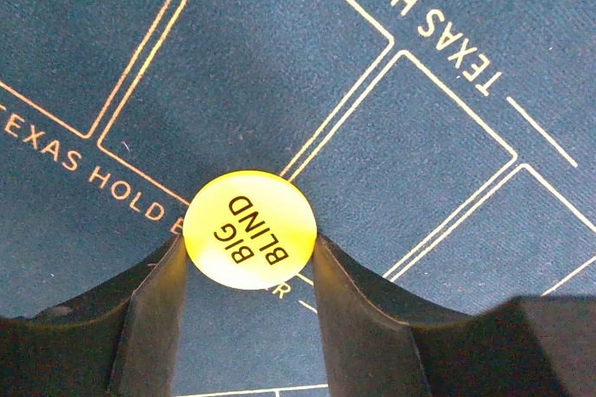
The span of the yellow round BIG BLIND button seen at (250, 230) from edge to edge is 5 cm.
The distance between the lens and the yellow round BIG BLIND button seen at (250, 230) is 14 cm.
